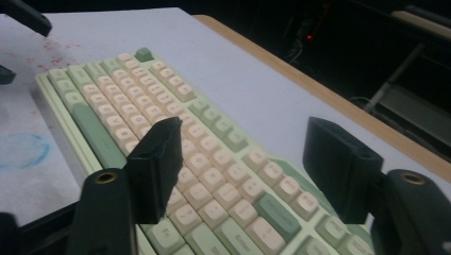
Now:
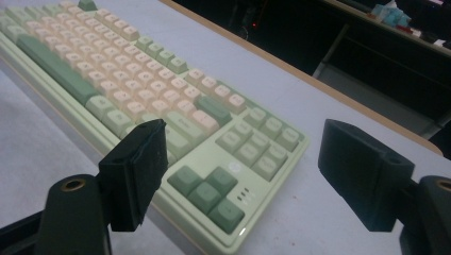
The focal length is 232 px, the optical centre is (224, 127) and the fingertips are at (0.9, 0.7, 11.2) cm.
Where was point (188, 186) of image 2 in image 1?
out of view
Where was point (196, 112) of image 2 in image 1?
[257, 221]
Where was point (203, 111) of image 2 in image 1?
[266, 219]
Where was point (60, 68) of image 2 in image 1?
[104, 146]
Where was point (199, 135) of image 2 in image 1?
out of view
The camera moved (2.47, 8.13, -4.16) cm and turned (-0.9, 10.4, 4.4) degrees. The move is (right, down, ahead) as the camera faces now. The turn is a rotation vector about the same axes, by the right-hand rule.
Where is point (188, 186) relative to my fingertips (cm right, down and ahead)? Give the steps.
In image 1: out of view, so can't triangulate
Depth by eye: about 16.1 cm
Right of the camera = (x - centre x) * depth / focal length = (188 - 224) * 16.1 / 232 = -2.5 cm
Down from the camera = (y - centre y) * depth / focal length = (186 - 127) * 16.1 / 232 = 4.1 cm
From the fingertips = (right, down, depth) - fingertips = (-2.5, 4.1, 16.1) - (0.9, 0.7, 11.2) = (-3.4, 3.4, 4.9) cm
If I closed now, would that point be between the fingertips? no
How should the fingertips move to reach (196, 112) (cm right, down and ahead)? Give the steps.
In image 1: (257, 221)
Lens distortion: small
Without the rotation = (257, 221) rotated by (0.9, -10.4, -4.4) degrees = (221, 215)
Parallax in y = 215 - 112 = 103 px
Pixels from centre = 215 - 127 = 88 px
Depth = (focal length * move down - pixels from centre * move ahead) / parallax = (232 * 8.13 - 88 * (-4.16)) / 103 = (1886.16 - (-366.08)) / 103 = 2252.24 / 103 = 21.9 cm
Right of the camera = (x - centre x) * depth / focal length = (196 - 224) * 21.9 / 232 = -2.6 cm
Down from the camera = (y - centre y) * depth / focal length = (112 - 127) * 21.9 / 232 = -1.4 cm
From the fingertips = (right, down, depth) - fingertips = (-2.6, -1.4, 21.9) - (0.9, 0.7, 11.2) = (-3.5, -2.1, 10.7) cm
If I closed now, would that point be between the fingertips? no
